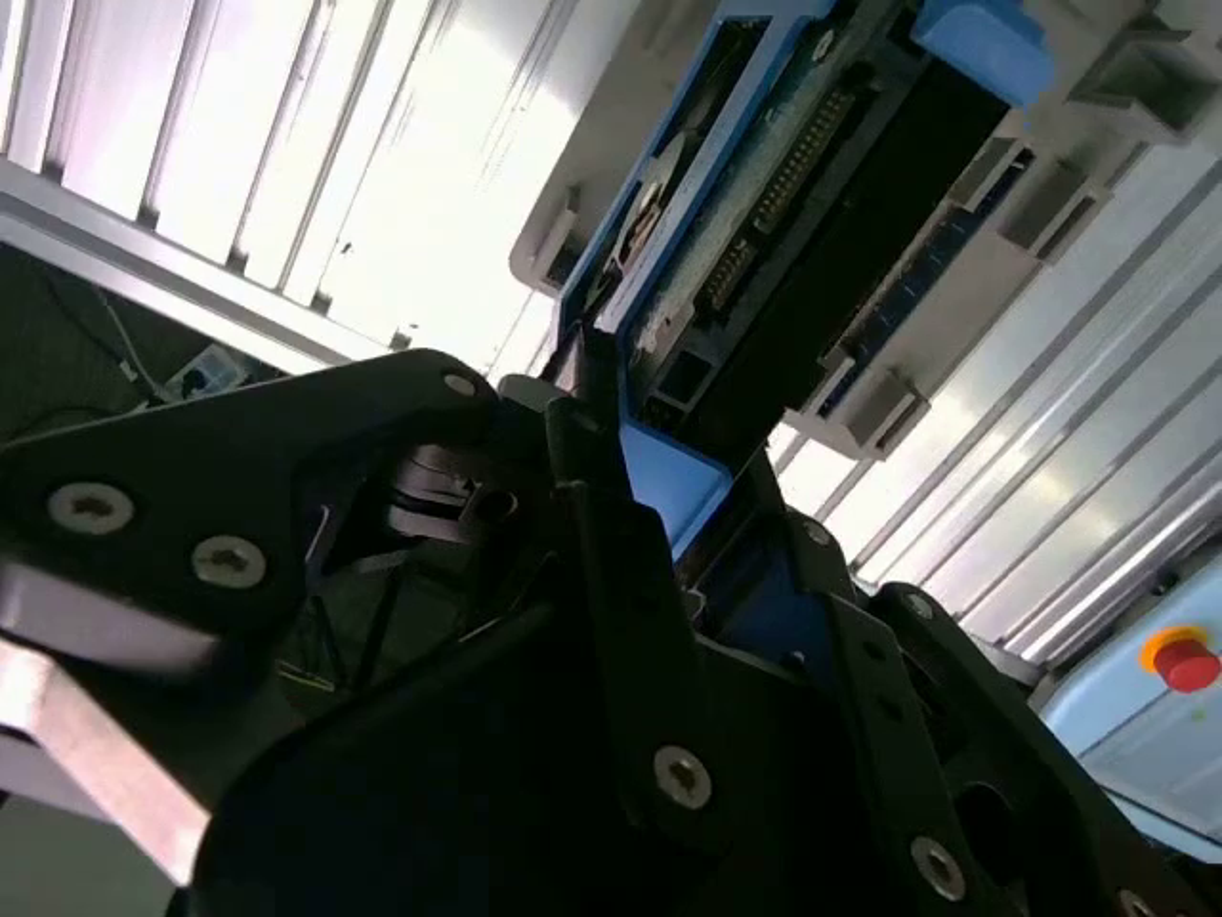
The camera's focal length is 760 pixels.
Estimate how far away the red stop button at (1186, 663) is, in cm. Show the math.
Actual span ≈ 2.8 cm
Opposite edges: (1167, 684), (1204, 646)
Span in the image = √((1204 − 1167)² + (684 − 646)²) = 53 px
Distance = focal length × actual span / span in the image = 760 × 2.8 / 53 = 40.2 cm
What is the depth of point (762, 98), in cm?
13.0
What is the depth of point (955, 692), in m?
0.10
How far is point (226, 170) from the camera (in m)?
0.32
